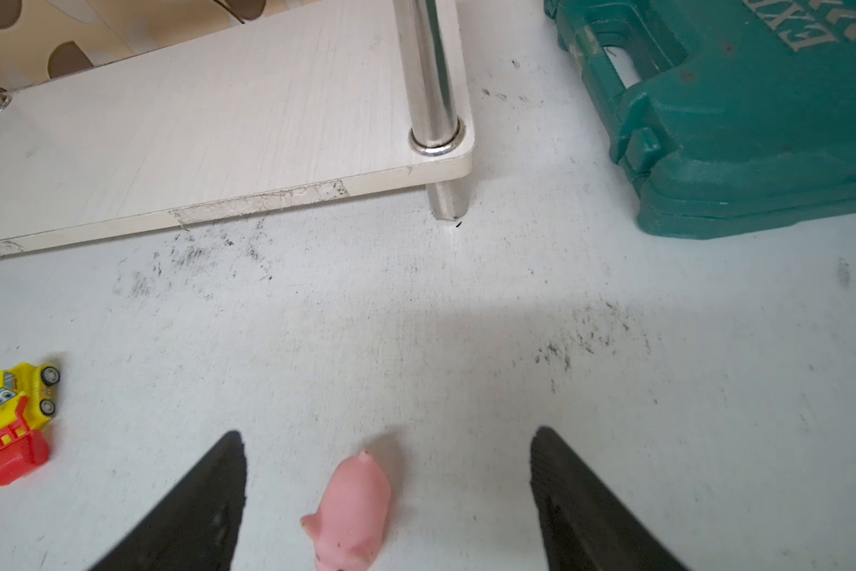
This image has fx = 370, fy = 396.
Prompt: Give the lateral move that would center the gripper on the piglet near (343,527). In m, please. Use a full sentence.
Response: To line the gripper up with the piglet near (343,527), it needs to move 0.017 m to the left.

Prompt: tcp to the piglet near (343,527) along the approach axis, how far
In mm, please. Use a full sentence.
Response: The remaining forward travel before the fingers are even with the piglet near (343,527) is 32 mm.

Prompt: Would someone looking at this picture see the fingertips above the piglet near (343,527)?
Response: Yes.

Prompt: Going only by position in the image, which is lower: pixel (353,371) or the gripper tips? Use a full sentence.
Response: The gripper tips are lower in the image.

